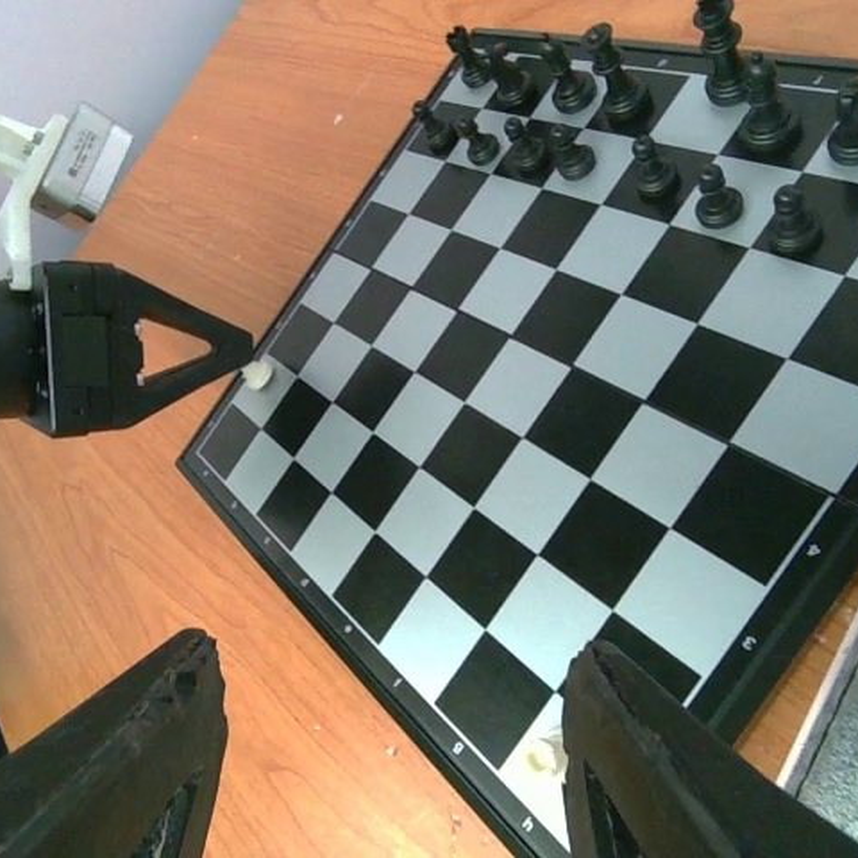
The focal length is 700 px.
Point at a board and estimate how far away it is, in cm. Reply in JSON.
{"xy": [556, 419], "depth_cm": 25.5}
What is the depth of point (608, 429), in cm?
24.3
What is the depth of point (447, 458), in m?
0.276
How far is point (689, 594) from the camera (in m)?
0.209
